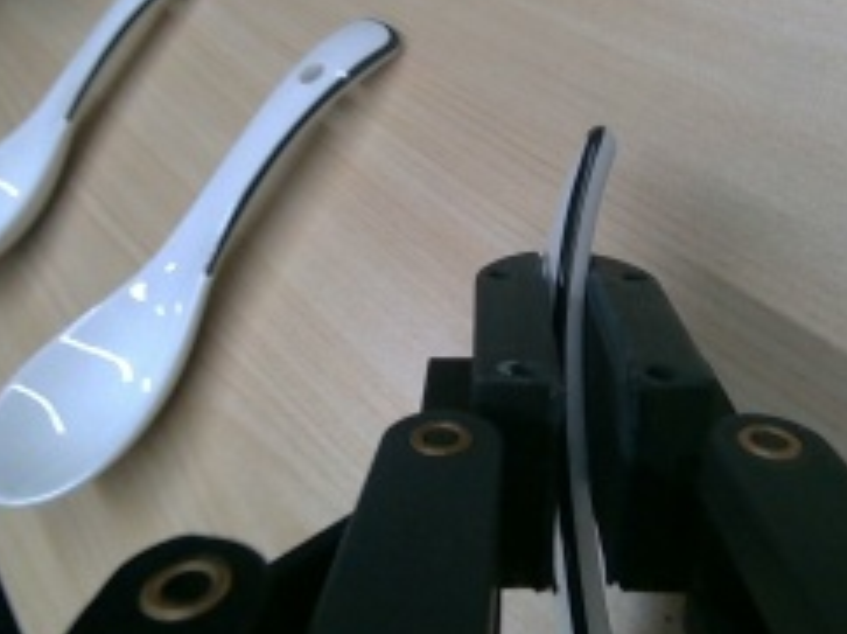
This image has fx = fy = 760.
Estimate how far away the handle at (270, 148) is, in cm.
17.4
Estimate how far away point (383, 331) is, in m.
0.15
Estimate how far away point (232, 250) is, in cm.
18.2
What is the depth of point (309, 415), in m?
0.15
